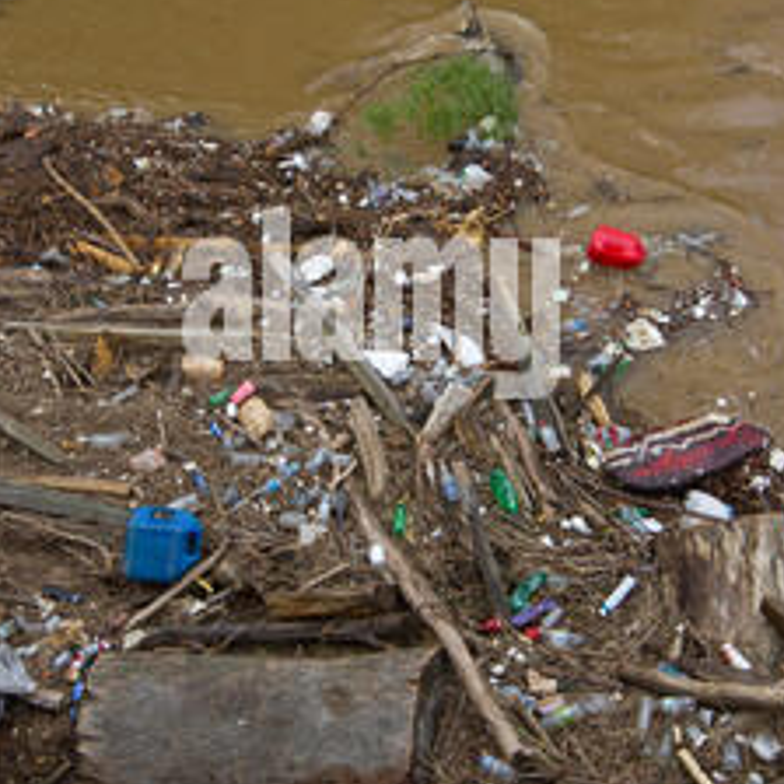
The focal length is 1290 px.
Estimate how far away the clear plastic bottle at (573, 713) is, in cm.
356.0
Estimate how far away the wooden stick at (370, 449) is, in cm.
421.1
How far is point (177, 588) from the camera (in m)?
3.88
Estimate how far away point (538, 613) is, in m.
3.85
